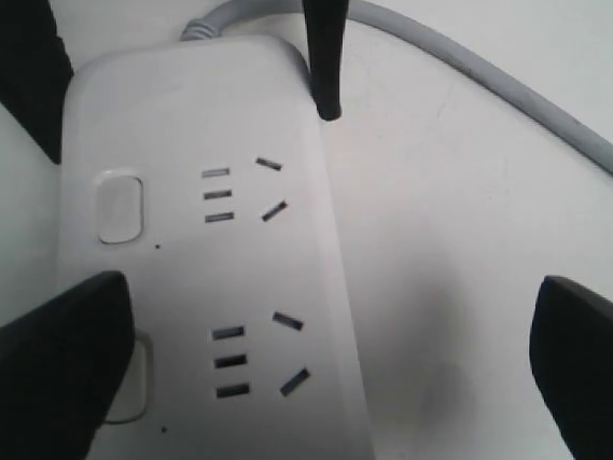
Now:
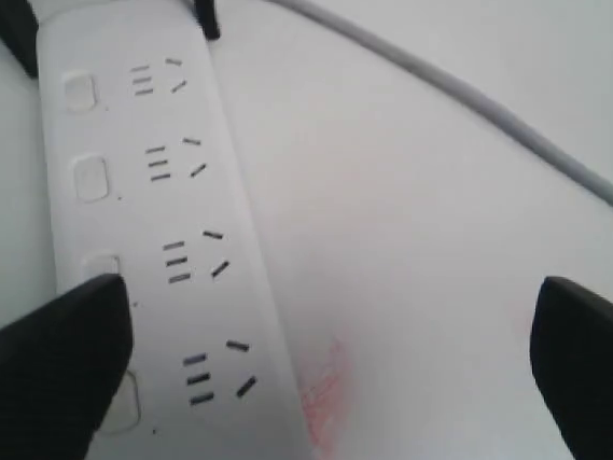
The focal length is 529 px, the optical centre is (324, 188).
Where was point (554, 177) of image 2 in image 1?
out of view
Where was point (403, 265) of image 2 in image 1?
out of view
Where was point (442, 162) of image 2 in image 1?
out of view
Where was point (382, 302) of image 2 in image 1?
out of view
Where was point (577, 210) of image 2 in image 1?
out of view
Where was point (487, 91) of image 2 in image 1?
out of view
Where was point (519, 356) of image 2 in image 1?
out of view
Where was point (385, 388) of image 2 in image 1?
out of view
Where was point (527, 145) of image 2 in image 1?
out of view
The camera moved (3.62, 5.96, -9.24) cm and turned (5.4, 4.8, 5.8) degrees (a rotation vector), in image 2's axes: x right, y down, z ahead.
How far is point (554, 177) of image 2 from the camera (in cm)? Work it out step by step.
In image 1: out of view, so can't triangulate
Depth ≈ 24.5 cm
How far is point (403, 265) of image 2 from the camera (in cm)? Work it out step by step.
In image 1: out of view, so can't triangulate
Depth ≈ 22.3 cm
